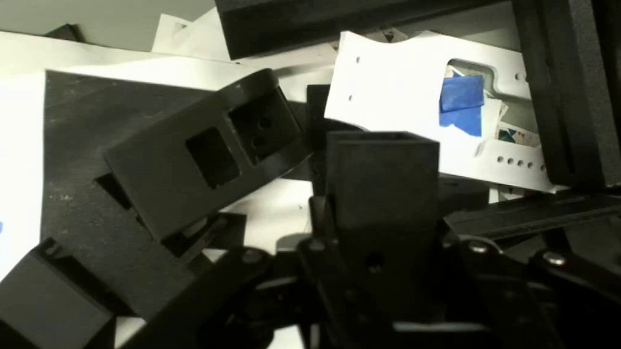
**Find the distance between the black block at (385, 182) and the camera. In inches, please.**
5.7in

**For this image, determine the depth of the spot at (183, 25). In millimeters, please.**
218mm

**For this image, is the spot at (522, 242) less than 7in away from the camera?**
nope

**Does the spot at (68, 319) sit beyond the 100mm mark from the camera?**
yep

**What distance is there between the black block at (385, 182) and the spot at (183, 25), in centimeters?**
13.8cm

